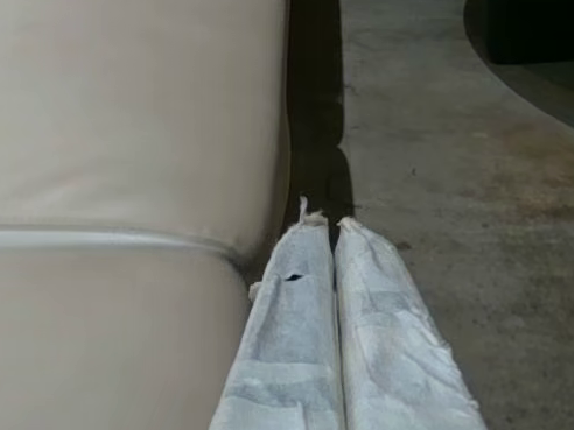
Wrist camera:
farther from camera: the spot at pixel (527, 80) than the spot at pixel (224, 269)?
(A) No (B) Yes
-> (B)
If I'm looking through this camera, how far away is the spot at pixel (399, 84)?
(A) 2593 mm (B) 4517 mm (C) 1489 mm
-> (C)
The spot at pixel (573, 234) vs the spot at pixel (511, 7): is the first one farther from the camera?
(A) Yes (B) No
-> (B)
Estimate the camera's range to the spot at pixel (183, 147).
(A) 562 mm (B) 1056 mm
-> (A)
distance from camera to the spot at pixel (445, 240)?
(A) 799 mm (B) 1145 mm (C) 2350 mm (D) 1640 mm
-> (B)
